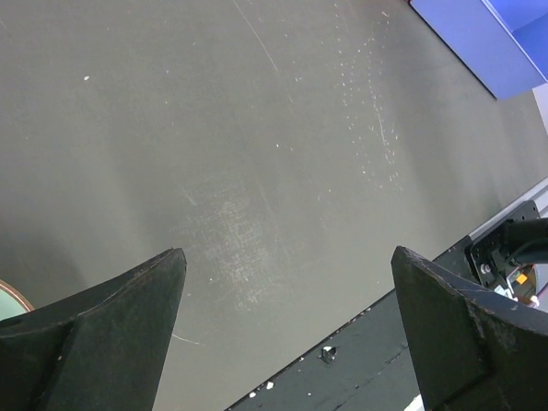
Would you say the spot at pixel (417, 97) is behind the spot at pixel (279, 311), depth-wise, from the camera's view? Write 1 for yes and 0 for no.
1
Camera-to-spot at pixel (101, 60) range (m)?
0.285 m
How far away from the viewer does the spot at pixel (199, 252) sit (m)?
0.300 m
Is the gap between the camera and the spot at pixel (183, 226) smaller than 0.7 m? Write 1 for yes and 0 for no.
1
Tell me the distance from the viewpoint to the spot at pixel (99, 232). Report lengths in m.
0.266 m
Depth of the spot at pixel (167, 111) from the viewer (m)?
0.304 m
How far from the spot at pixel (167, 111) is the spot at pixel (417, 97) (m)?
0.328 m
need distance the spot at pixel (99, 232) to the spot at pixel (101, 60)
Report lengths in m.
0.135 m
